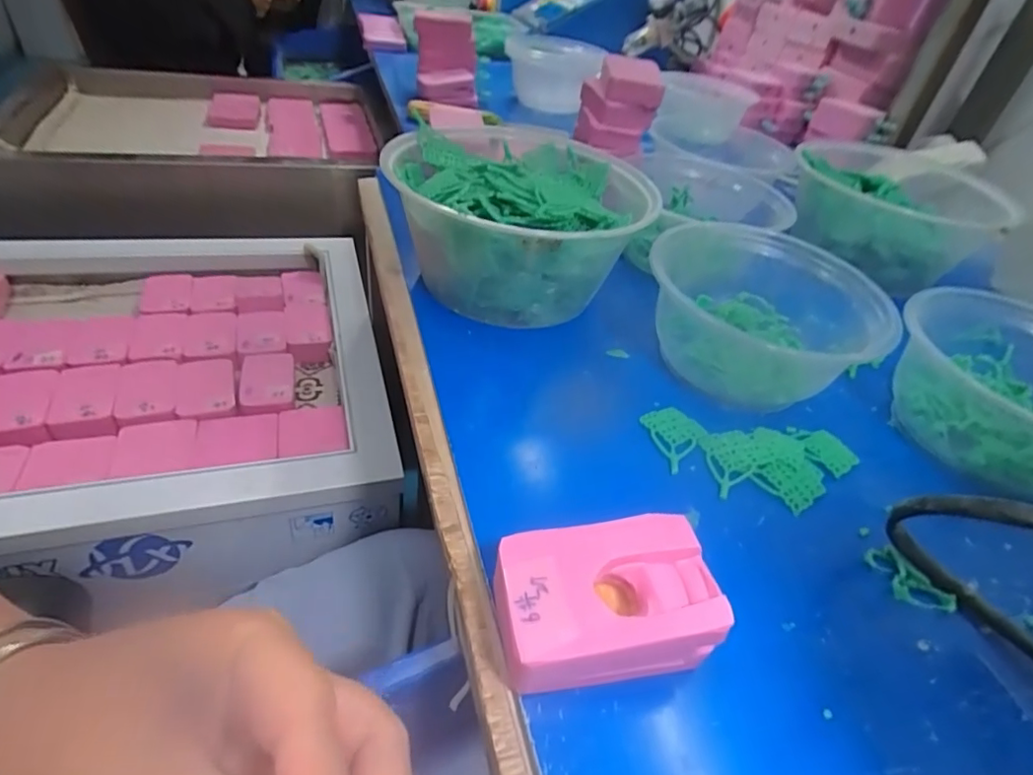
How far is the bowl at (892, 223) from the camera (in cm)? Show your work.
Edges: (797, 148), (1020, 222)
Real size ≈ 19.2 cm
Apparent size = √((1020 − 797)² + (222 − 148)²) = 235 px
Focal length ≈ 560 px
Distance = focal length × real size / apparent size = 560 × 19.2 / 235 = 45.8 cm
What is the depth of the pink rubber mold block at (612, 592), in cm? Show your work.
Edges: (497, 629), (725, 595)
Real size ≈ 8.2 cm
Apparent size = √((725 − 497)² + (629 − 595)²) = 231 px
Distance = focal length × real size / apparent size = 560 × 8.2 / 231 = 19.9 cm
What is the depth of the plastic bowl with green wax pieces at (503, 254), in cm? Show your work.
Edges: (402, 208), (661, 208)
Real size ≈ 17.1 cm
Apparent size = 661 − 402 = 259 px
Distance = focal length × real size / apparent size = 560 × 17.1 / 259 = 37.0 cm
